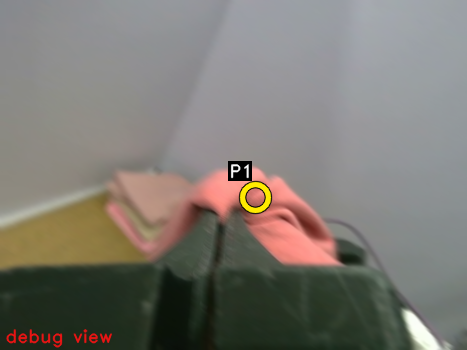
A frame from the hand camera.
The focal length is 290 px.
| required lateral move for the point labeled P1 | right |
